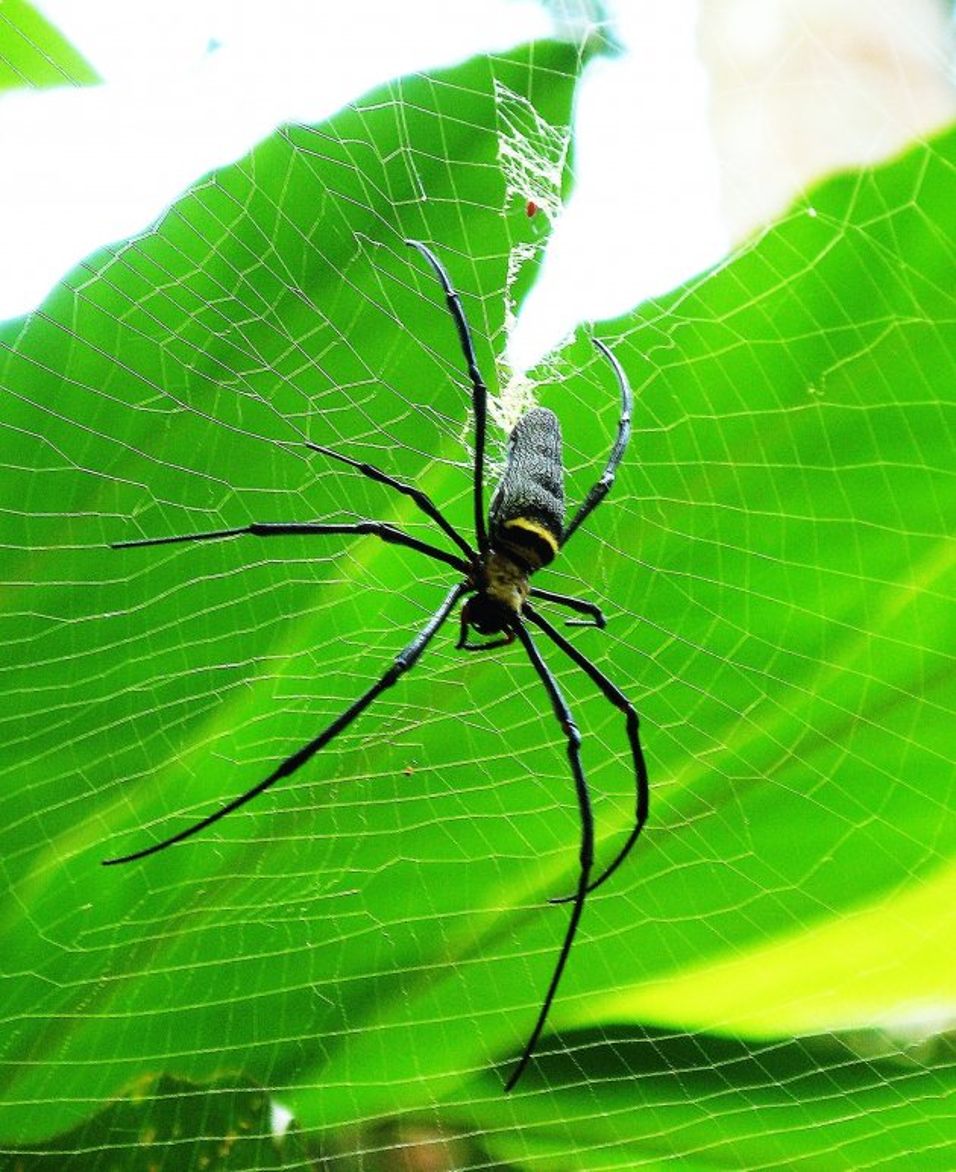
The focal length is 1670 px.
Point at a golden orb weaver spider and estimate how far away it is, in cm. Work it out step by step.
Location: (486, 598)
Edges: (425, 246), (510, 1084)
Size in pixels = √((510 − 425)² + (1084 − 246)²) = 842 px
Physical size ≈ 13.8 cm
Depth = focal length × physical size / size in pixels = 1670 × 13.8 / 842 = 27.4 cm
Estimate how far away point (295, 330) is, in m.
0.246
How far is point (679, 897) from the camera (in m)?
0.258
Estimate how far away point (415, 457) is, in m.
0.266
